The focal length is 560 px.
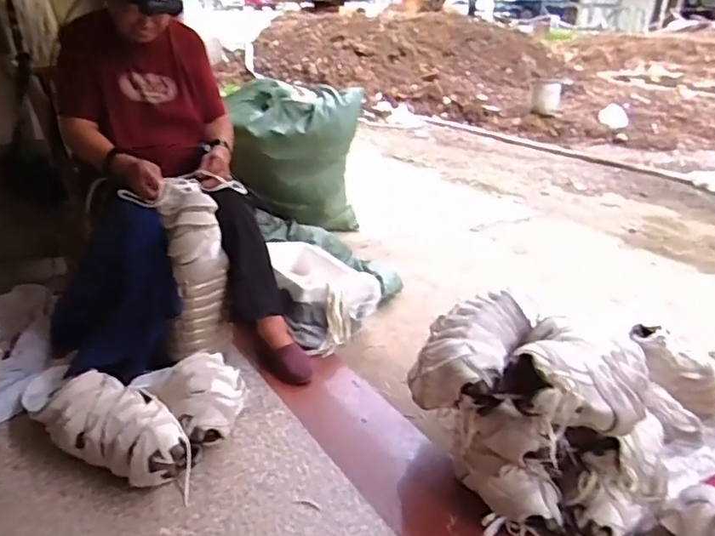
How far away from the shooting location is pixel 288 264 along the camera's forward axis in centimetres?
178.1

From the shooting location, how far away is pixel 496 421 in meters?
1.039

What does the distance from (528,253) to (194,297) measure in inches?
63.12

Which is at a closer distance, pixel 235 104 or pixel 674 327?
pixel 674 327

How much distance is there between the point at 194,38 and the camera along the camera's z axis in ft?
4.976

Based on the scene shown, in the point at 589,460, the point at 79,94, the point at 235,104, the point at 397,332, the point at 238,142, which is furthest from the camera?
the point at 235,104

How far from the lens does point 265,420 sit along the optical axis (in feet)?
4.135

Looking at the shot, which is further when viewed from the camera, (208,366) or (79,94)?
(79,94)

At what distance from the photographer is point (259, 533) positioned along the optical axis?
1.000m

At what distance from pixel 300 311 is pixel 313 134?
91.9 centimetres

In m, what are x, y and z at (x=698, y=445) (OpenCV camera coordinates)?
(0.816, 0.426, 1.389)

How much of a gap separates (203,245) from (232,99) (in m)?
1.321

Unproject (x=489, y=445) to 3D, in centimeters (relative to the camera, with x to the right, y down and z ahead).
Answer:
(24.3, 32.7, 104.8)

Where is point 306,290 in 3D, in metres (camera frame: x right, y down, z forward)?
(-0.138, 0.060, 1.490)

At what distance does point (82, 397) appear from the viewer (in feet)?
3.661

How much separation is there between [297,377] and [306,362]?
42 mm

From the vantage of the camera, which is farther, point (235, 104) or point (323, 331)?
point (235, 104)

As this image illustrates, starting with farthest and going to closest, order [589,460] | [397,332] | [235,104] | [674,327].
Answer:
[235,104] > [674,327] > [397,332] > [589,460]

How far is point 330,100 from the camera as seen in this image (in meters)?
2.174

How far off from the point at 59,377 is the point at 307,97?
1415 mm

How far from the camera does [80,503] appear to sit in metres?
1.031

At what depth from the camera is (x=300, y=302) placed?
148.4 centimetres

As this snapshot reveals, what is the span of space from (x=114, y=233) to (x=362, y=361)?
0.709 metres
